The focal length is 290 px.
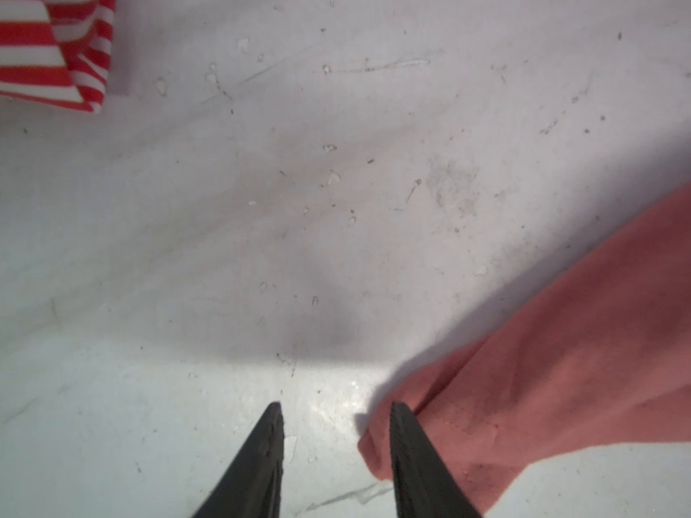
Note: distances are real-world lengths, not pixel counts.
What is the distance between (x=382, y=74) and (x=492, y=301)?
0.094 m

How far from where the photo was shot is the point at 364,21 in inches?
4.14

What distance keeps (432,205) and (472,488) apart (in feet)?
0.384

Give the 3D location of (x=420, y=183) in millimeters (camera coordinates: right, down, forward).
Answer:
(29, -28, 113)

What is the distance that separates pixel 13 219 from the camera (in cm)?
10.8

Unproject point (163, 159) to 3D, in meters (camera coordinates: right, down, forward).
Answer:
(-0.068, -0.035, 0.108)

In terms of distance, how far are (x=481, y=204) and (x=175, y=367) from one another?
13.8cm

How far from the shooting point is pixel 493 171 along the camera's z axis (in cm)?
11.4

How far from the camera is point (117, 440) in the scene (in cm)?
12.1

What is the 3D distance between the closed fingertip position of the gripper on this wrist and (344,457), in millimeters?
45

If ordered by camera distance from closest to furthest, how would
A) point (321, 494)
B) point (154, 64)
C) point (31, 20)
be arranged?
1. point (31, 20)
2. point (154, 64)
3. point (321, 494)

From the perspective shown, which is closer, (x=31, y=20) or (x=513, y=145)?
(x=31, y=20)

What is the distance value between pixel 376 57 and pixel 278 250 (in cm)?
7.7

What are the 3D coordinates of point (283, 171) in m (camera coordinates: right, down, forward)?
(-0.024, -0.031, 0.110)

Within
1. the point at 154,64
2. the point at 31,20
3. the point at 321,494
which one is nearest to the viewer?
the point at 31,20

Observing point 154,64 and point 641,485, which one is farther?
point 641,485

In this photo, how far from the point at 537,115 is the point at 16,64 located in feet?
0.550

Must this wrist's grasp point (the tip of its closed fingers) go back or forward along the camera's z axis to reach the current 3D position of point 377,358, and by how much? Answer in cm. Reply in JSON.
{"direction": "forward", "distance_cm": 2.7}

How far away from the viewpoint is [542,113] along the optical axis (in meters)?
0.112

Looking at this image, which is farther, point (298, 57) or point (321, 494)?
point (321, 494)

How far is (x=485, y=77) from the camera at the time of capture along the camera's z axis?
109mm

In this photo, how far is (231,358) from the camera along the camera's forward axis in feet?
0.390

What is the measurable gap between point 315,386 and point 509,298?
0.088 meters

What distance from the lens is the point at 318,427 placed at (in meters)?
0.125

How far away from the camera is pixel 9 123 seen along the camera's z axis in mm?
103

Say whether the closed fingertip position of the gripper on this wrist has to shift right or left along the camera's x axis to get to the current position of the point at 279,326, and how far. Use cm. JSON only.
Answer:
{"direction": "left", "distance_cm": 2.5}

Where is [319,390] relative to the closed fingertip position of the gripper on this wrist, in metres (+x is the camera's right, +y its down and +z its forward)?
(-0.009, 0.002, 0.028)
